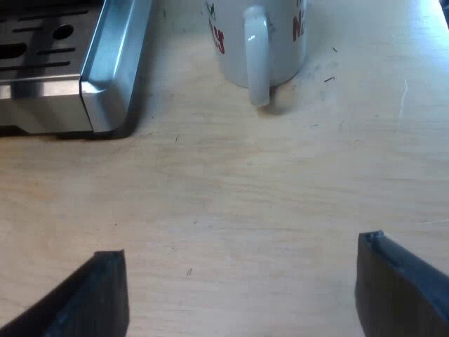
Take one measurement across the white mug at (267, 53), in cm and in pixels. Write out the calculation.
Actual size ≈ 7.6 cm
Edge pixels: (217, 53), (304, 53)
Size in the image = 304 − 217 = 87 px
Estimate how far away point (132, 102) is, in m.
0.387
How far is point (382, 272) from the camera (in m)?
0.095
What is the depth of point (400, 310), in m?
0.088
